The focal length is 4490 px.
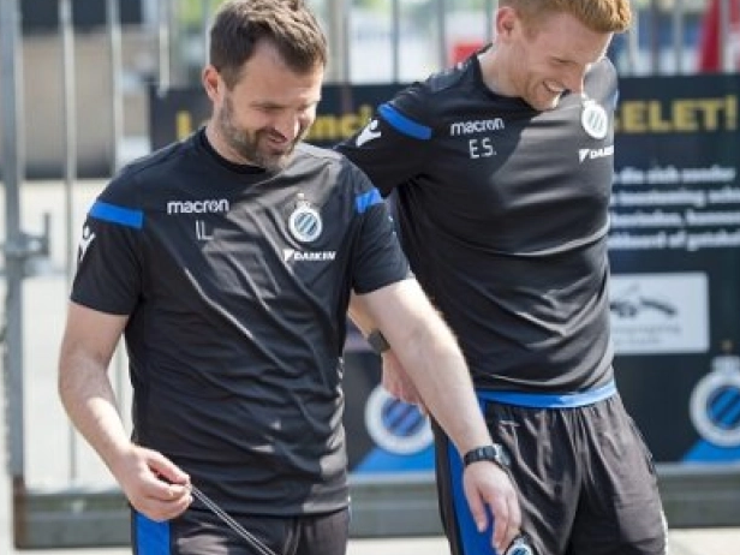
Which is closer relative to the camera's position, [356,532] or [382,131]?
[382,131]

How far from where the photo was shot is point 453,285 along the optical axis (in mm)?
9508

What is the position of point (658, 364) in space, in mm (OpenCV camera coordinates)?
(1026, 309, 15975)

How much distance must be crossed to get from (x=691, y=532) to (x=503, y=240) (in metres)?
9.20

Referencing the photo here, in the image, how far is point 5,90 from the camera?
15359 millimetres

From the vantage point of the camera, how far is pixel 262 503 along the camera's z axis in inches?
336

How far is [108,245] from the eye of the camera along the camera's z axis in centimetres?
849

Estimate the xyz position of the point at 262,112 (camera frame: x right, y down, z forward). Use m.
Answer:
(-0.20, -0.31, 8.33)

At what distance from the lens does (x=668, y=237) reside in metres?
15.9

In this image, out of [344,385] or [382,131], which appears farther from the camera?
[344,385]

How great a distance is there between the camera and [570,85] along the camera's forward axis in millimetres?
9325

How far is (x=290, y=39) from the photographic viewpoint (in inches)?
324

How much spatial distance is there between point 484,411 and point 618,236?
257 inches

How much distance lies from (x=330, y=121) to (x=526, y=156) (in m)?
6.16

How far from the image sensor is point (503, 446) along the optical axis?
926 centimetres

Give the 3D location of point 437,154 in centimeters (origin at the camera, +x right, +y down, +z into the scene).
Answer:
(14, -26, 943)

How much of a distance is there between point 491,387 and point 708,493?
6803 millimetres

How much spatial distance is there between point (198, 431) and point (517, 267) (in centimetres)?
110

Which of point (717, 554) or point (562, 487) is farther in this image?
point (717, 554)

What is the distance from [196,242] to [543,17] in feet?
3.27

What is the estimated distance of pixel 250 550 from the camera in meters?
8.52
